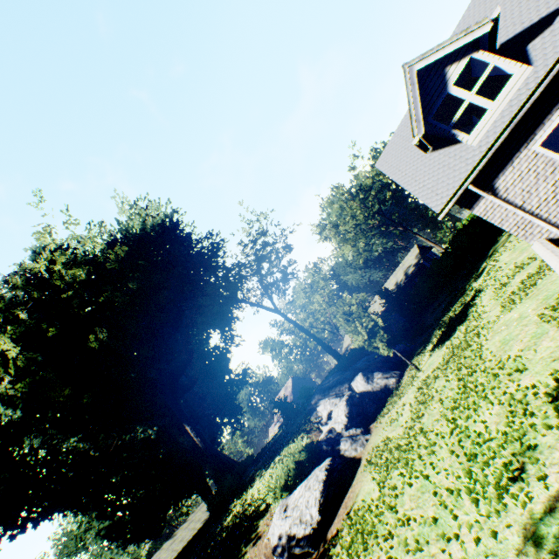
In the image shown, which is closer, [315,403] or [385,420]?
[385,420]

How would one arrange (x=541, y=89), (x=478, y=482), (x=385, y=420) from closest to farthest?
(x=478, y=482), (x=541, y=89), (x=385, y=420)

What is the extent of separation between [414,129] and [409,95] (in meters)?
1.04

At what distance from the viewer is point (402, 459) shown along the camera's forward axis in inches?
308

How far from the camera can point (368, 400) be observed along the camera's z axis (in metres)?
14.5

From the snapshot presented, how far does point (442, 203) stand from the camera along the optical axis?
362 inches

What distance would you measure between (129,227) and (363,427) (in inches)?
999

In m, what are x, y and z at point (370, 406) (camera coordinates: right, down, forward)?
(4.68, 6.51, 14.33)

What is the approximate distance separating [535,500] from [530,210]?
7.76 m

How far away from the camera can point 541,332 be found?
20.4 feet

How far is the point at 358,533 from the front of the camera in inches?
272

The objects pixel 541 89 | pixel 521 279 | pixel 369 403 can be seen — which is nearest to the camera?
pixel 541 89

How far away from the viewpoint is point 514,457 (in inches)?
172

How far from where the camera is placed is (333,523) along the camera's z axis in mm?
8992

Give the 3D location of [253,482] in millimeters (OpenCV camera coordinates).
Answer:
(-1443, 11370, 15648)

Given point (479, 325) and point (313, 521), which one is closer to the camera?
point (313, 521)

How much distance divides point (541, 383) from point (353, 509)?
6.35m

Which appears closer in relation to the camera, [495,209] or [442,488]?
[442,488]

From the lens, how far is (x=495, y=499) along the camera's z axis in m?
4.07

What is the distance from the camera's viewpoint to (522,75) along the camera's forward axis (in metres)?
7.74

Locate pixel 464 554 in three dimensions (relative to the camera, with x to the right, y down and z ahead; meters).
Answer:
(2.62, 3.89, 3.96)

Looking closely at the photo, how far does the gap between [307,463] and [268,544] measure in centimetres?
316

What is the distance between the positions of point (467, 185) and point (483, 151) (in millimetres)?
1009
